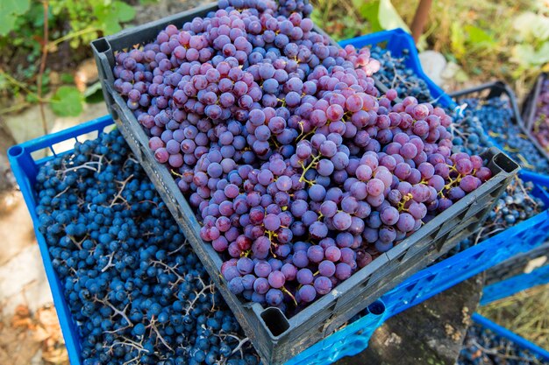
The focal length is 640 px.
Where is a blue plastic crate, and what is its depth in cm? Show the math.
Location: (396, 50)
Edge pixels: (372, 33), (455, 104)
Apparent size = √((455 − 372)² + (104 − 33)²) = 109 px
Physical size ≈ 17.4 cm
Distance from the camera = focal length × physical size ÷ apparent size = 640 × 17.4 ÷ 109 = 102.2 cm
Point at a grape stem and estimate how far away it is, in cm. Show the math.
Location: (159, 333)
Edge pixels: (151, 319), (171, 351)
Apparent size = √((171 − 151)² + (351 − 319)²) = 38 px
Physical size ≈ 4.5 cm
Distance from the camera = focal length × physical size ÷ apparent size = 640 × 4.5 ÷ 38 = 75.8 cm
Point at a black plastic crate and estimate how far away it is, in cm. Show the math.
Location: (345, 295)
Edge pixels: (103, 88), (401, 281)
Apparent size = √((401 − 103)² + (281 − 88)²) = 355 px
Physical size ≈ 40.0 cm
Distance from the camera = focal length × physical size ÷ apparent size = 640 × 40.0 ÷ 355 = 72.1 cm
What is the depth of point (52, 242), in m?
0.814
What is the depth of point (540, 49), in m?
1.392
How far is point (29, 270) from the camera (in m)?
1.120
